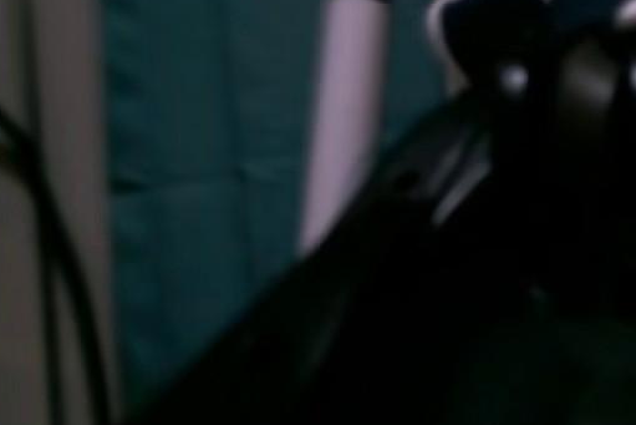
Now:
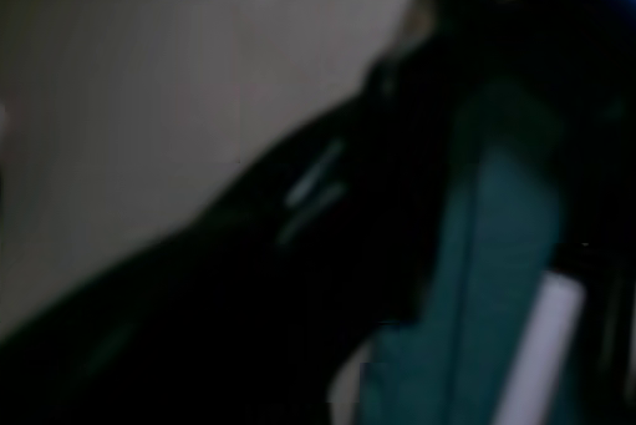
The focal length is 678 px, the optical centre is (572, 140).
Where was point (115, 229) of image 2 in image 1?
out of view
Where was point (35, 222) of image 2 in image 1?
out of view
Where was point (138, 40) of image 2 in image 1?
out of view
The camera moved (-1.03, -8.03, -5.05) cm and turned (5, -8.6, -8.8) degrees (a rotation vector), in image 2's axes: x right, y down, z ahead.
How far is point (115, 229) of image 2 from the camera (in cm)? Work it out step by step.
Same point in image 1: out of view, so can't triangulate
Depth ≈ 23.6 cm
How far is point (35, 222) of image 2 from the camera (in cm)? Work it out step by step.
Same point in image 1: out of view, so can't triangulate
Depth ≈ 23.4 cm
